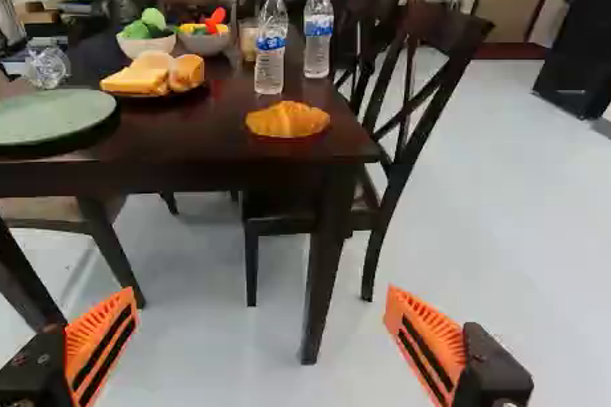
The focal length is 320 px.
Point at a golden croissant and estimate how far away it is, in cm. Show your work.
Location: (289, 119)
Edges: (245, 119), (330, 119)
Apparent size = 330 - 245 = 85 px
Real size ~ 14.5 cm
Depth = focal length * real size / apparent size = 320 * 14.5 / 85 = 54.6 cm
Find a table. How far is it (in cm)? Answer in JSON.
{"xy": [180, 159], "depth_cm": 48.9}
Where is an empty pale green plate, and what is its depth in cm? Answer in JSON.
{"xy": [39, 117], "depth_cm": 59.0}
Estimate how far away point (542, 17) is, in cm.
426.6
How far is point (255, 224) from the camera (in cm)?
84.3
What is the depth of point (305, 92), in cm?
71.2
